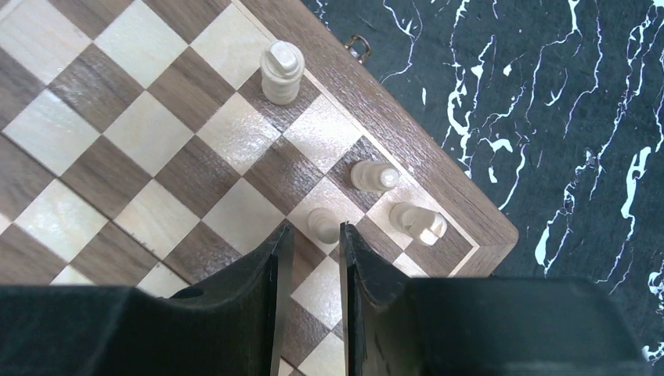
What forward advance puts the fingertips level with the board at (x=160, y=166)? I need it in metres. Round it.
0.03
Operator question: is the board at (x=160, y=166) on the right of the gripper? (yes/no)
No
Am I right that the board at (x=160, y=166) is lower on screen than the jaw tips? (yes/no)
No
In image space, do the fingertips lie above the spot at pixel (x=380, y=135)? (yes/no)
No
